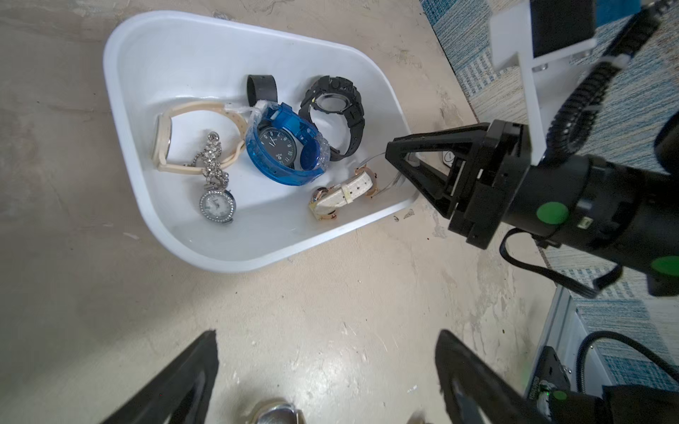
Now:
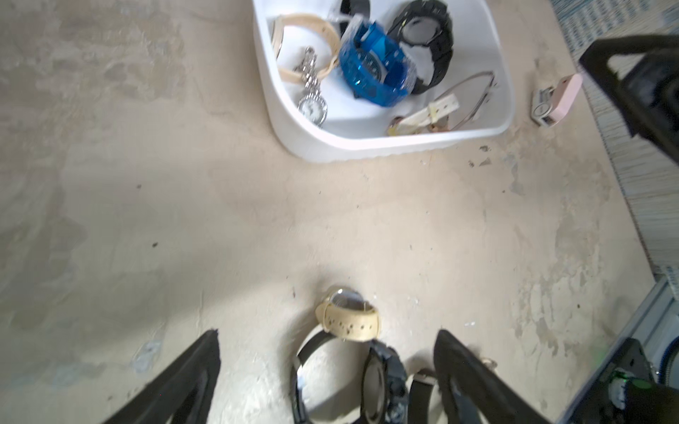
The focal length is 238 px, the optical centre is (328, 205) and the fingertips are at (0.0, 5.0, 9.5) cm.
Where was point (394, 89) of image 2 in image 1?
[307, 171]
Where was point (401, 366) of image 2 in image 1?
out of view
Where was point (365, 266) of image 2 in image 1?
[295, 365]
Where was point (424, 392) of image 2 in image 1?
out of view
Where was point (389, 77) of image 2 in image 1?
[305, 153]
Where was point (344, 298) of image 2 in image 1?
[272, 416]
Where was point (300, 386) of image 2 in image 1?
out of view
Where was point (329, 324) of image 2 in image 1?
out of view
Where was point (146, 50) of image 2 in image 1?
out of view
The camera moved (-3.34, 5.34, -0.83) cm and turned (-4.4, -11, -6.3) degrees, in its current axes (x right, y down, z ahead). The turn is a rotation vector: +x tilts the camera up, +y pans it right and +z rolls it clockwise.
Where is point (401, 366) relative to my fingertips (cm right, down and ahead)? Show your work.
Same point in image 1: out of view, so can't triangulate
Estimated depth ≈ 16.0 cm
Right of the camera ≈ 5.0 cm
Down from the camera ≈ 10.2 cm
From the fingertips = (right, down, depth) − fingertips = (5.0, 10.2, 16.0) − (0.0, 5.0, 9.5) = (5.0, 5.2, 6.5) cm
Between the fingers? no
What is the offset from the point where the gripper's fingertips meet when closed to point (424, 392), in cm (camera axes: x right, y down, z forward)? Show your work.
Same point in image 1: out of view, so can't triangulate
Estimated depth ≈ 18.9 cm
Right of the camera ≈ 7.8 cm
Down from the camera ≈ 14.0 cm
From the fingertips = (right, down, depth) − fingertips = (7.8, 14.0, 18.9) − (0.0, 5.0, 9.5) = (7.8, 9.0, 9.4) cm
Between the fingers? no
